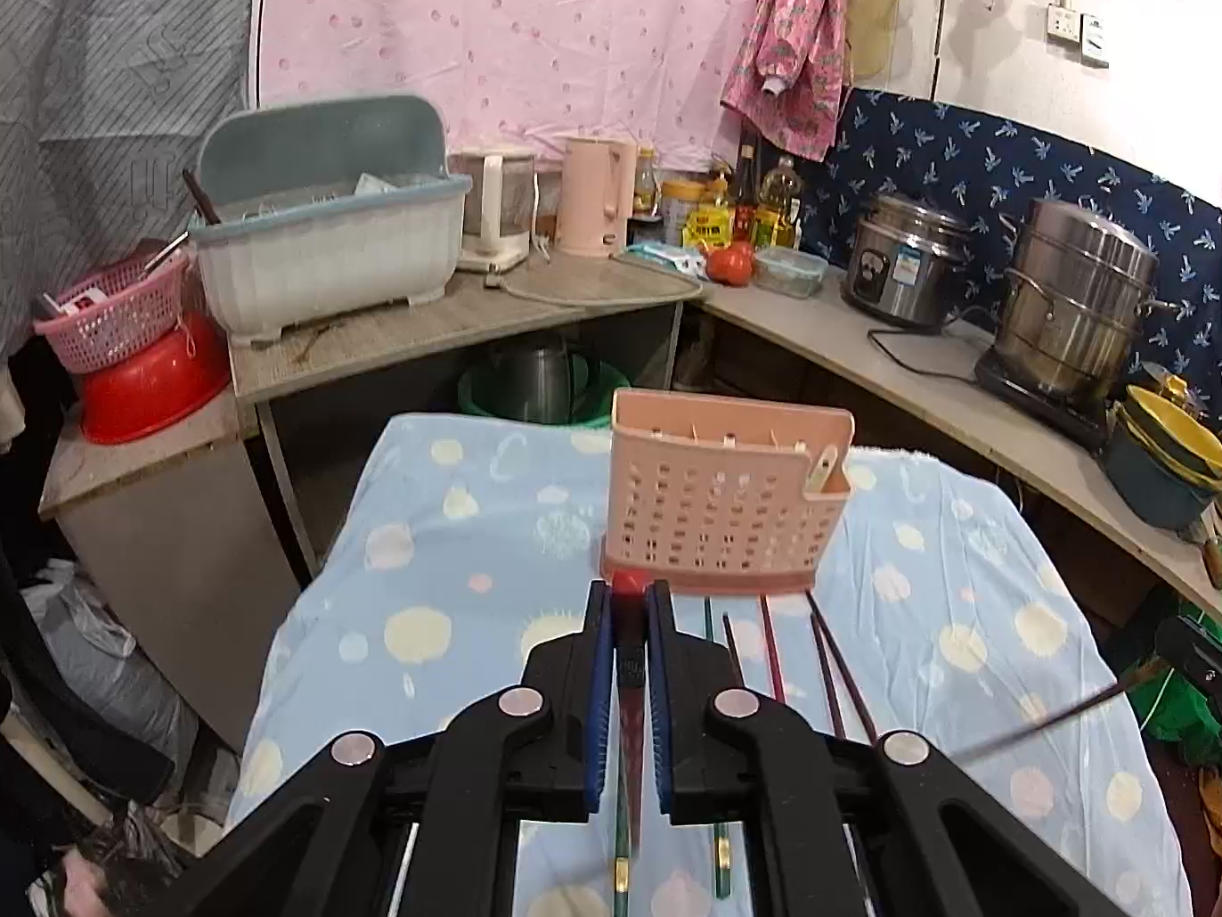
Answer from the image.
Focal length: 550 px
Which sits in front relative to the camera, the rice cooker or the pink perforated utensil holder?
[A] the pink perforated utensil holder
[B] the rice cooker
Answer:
A
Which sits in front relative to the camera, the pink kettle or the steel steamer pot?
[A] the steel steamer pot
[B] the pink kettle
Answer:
A
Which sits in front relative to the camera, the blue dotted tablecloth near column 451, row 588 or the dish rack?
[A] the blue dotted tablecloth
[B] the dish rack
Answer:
A
